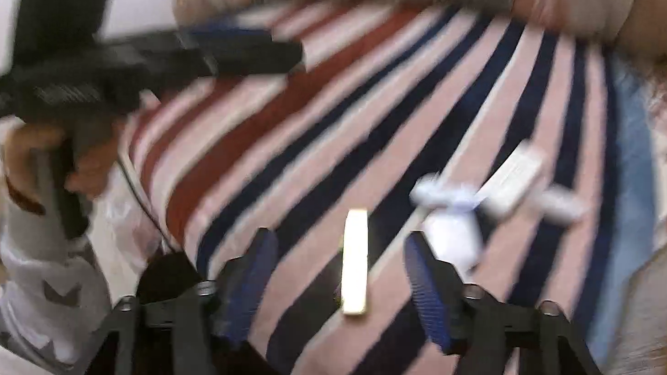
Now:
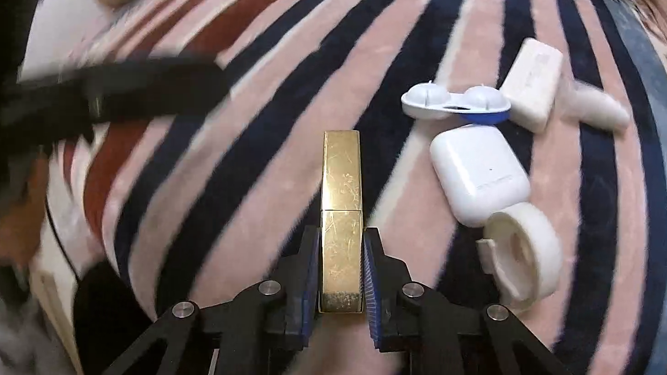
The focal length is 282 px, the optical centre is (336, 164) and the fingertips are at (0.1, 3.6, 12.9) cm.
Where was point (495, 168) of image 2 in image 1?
[459, 243]
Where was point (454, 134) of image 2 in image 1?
[440, 217]
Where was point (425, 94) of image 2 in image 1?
[427, 189]
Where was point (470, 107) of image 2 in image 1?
[453, 202]
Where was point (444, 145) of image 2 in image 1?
[429, 225]
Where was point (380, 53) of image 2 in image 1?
[409, 146]
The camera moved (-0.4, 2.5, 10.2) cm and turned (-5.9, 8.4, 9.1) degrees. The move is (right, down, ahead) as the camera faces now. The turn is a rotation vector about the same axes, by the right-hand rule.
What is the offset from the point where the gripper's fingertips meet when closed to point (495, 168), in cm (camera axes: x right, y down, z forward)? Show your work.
In image 1: (459, 243)
Lens distortion: large, but it mostly cancels out here
With the camera's turn undone = (459, 243) rotated by (5.9, -8.4, -9.1) degrees = (418, 194)
Shift in x = 418 - 495 = -77 px
Pixels from centre = 418 - 336 = 82 px
Depth = (focal length * move right - pixels from centre * move ahead) / shift = (282 * (-0.4) - 82 * 10.2) / (-77) = (-112.8 - 836.4) / (-77) = -949.2 / (-77) = 12.3 cm
Right of the camera ≈ 7.8 cm
Down from the camera ≈ 0.2 cm
Offset = (right, down, depth) - fingertips = (7.8, 0.2, 12.3) - (0.1, 3.6, 12.9) = (7.7, -3.4, -0.6) cm
Between the fingers? no
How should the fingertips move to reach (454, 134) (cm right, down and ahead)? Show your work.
In image 1: (440, 217)
Lens distortion: small
With the camera's turn undone = (440, 217) rotated by (5.9, -8.4, -9.1) degrees = (399, 173)
Shift in x = 399 - 454 = -55 px
Pixels from centre = 399 - 336 = 63 px
Depth = (focal length * move right - pixels from centre * move ahead) / shift = (282 * (-0.4) - 63 * 10.2) / (-55) = (-112.8 - 642.6) / (-55) = -755.4 / (-55) = 13.7 cm
Right of the camera ≈ 6.1 cm
Down from the camera ≈ -1.5 cm
Offset = (right, down, depth) - fingertips = (6.1, -1.5, 13.7) - (0.1, 3.6, 12.9) = (6.0, -5.1, 0.8) cm
Between the fingers? no
